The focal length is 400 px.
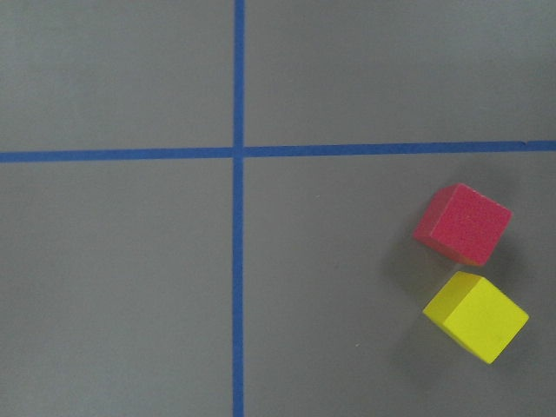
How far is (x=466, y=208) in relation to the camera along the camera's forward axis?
1.058 feet

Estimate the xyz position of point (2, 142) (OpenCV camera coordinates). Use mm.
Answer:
(-265, -66, 385)

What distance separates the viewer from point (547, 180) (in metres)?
0.370

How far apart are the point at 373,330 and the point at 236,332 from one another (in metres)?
0.125

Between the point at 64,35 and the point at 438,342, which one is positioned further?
the point at 64,35

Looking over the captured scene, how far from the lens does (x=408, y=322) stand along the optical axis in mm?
367

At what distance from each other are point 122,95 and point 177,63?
61 mm

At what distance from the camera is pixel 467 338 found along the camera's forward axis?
31.4 centimetres

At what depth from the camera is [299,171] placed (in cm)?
37.6

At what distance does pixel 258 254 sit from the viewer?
0.373 metres

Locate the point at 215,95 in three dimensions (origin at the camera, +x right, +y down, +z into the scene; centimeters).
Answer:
(-6.0, -10.9, 38.2)

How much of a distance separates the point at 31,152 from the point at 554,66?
50.1 cm

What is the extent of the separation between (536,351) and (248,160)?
314 mm

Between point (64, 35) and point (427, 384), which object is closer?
point (427, 384)

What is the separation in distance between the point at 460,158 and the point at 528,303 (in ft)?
0.477

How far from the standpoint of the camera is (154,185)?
0.378 meters

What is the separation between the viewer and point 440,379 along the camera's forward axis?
36.3cm

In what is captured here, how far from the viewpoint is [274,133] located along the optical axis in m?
0.379

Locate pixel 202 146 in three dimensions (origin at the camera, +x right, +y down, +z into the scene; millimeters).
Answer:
(-71, -60, 379)

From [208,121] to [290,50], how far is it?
0.336 ft
